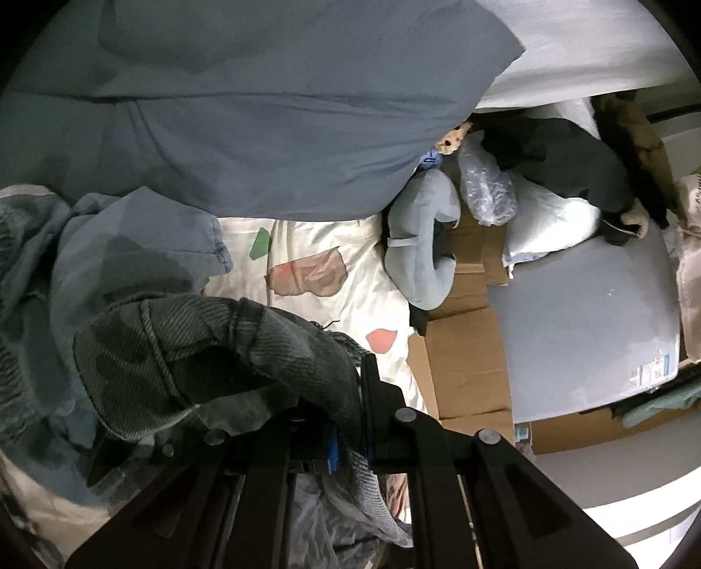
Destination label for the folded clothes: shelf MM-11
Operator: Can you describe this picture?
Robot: A black gripper is at a pile of dark and blue-grey clothes on a cream patterned sheet, with a neck pillow, cardboard and a grey bin nearby.
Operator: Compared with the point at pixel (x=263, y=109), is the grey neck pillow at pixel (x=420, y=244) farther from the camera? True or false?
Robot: true
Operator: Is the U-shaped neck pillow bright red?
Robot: No, the neck pillow is grey.
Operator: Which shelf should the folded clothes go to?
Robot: Shelf MM-11
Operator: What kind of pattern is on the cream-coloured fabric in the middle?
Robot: It has scattered irregular patches in colours such as brown, green and reddish pink.
